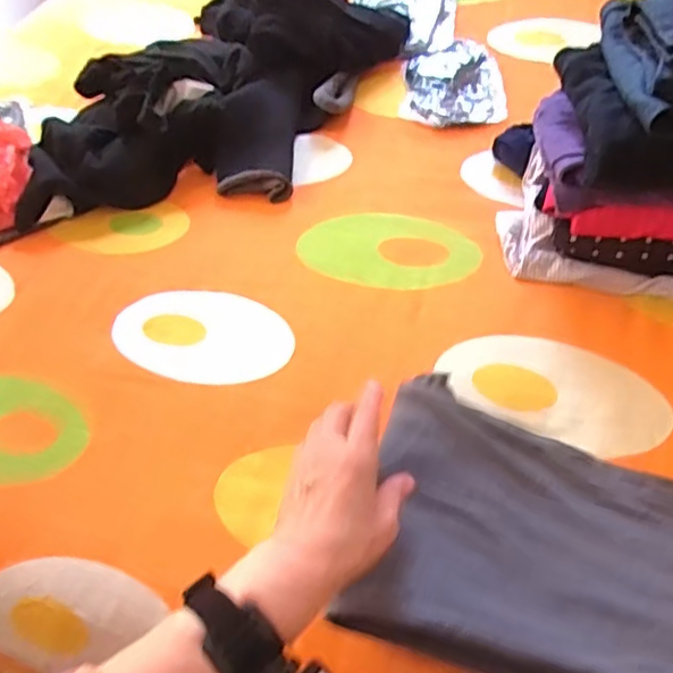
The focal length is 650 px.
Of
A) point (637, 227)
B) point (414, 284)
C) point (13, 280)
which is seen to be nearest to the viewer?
point (637, 227)

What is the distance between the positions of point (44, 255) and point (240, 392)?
323mm

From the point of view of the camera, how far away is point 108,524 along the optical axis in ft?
1.744

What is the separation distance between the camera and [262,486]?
1.798 ft

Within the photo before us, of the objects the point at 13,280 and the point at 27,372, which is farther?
the point at 13,280

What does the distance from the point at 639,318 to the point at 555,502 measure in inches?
9.17

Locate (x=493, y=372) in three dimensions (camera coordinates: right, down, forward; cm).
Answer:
(13.9, 3.2, 57.8)

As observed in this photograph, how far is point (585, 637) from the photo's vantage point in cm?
40.9

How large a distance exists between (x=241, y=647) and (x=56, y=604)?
0.246 m

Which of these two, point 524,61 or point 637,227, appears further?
point 524,61

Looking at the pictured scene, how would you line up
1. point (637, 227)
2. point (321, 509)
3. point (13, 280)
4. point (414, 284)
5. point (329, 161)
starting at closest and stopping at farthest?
point (321, 509) → point (637, 227) → point (414, 284) → point (13, 280) → point (329, 161)

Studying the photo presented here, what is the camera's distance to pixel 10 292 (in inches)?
28.97

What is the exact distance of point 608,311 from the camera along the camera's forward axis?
0.622m

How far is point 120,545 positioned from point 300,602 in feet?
0.729

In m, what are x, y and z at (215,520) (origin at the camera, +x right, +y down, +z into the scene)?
(-0.100, 0.151, 0.533)

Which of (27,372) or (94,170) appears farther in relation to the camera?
(94,170)

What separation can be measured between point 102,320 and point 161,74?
1.145 feet

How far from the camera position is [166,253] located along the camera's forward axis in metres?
0.736

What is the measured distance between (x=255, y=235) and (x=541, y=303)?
318 millimetres

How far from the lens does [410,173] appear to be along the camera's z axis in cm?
78.3

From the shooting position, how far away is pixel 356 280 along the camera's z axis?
663 mm

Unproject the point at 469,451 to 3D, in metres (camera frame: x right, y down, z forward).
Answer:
(0.103, 0.089, 0.503)

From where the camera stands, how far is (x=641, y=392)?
0.554 metres
